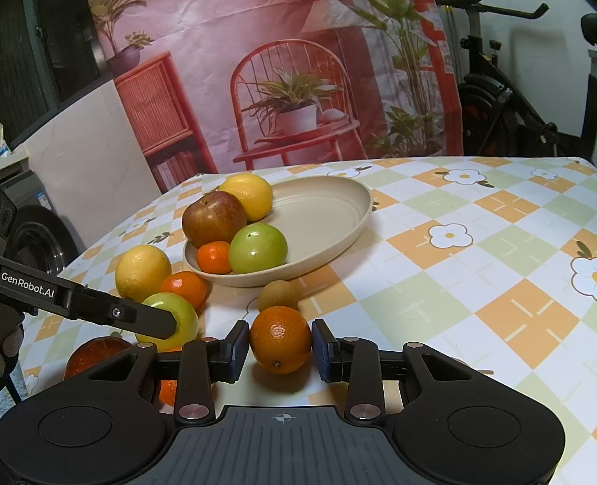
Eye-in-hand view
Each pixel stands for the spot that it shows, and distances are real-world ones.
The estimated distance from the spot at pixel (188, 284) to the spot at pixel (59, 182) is 53 inches.
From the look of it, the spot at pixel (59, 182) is 40 inches from the camera.
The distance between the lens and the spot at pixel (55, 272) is 38 inches.
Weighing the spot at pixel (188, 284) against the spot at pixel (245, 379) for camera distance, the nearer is the spot at pixel (245, 379).
